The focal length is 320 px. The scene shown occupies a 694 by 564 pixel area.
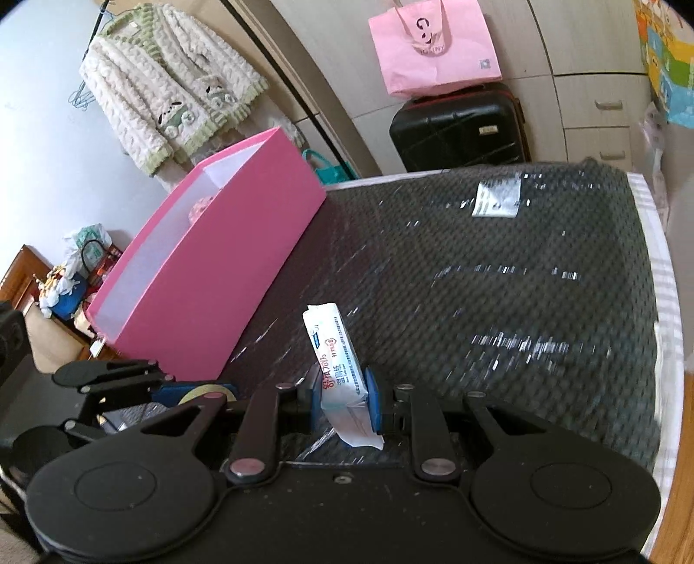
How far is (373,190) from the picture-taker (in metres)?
0.354

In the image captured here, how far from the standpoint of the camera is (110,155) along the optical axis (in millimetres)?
1163

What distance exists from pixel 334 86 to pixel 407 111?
321 millimetres

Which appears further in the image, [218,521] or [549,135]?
[549,135]

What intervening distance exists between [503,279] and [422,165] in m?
0.732

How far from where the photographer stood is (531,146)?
838 millimetres

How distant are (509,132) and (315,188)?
0.591m

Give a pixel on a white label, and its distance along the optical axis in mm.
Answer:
(497, 200), 246 mm

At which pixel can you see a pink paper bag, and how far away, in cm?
(434, 48), 60.5 cm

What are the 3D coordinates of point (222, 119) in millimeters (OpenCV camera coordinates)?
(-421, -642, 952)

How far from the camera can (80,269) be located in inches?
41.85

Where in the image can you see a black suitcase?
(460, 130)

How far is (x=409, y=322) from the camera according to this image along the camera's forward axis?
0.224m

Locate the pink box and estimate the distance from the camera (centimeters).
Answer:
(226, 260), 29.5 centimeters

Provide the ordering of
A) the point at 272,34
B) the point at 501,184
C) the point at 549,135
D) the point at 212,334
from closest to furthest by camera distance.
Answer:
the point at 501,184, the point at 212,334, the point at 549,135, the point at 272,34

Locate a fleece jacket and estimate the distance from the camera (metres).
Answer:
[169, 87], 0.789 metres

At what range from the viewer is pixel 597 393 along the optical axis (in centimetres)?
13.1

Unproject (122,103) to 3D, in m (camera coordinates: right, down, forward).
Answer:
(-0.703, -0.633, 0.706)

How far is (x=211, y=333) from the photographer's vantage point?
28.9cm

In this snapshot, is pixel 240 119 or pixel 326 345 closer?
pixel 326 345

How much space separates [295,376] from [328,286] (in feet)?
0.291

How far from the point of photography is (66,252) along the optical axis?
1.035m
